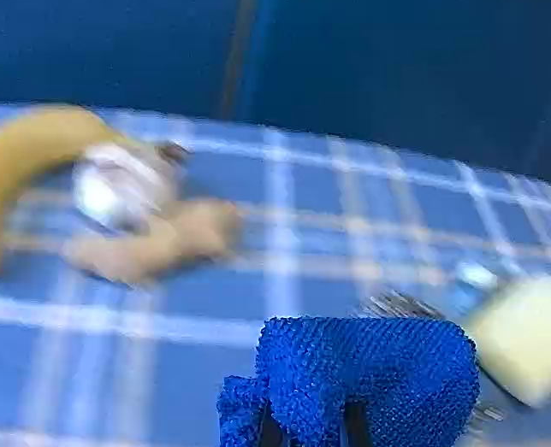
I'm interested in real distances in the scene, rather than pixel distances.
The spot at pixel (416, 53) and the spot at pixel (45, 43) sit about 37.2 centimetres from each other.
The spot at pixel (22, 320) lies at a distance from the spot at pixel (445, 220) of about 26.5 centimetres.
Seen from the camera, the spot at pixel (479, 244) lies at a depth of 32.9 centimetres.
